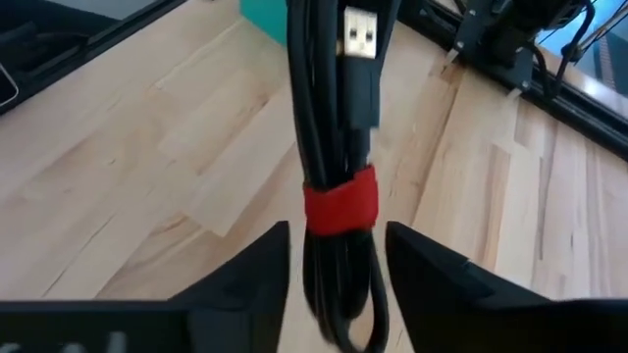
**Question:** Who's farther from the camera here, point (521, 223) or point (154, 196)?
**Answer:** point (521, 223)

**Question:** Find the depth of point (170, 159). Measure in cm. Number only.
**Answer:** 26.7

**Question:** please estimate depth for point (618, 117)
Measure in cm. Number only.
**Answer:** 49.2

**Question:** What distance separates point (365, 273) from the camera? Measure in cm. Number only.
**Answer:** 9.7

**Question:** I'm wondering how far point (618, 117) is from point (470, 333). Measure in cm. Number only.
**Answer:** 63.7

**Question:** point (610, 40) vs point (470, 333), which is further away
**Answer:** point (610, 40)

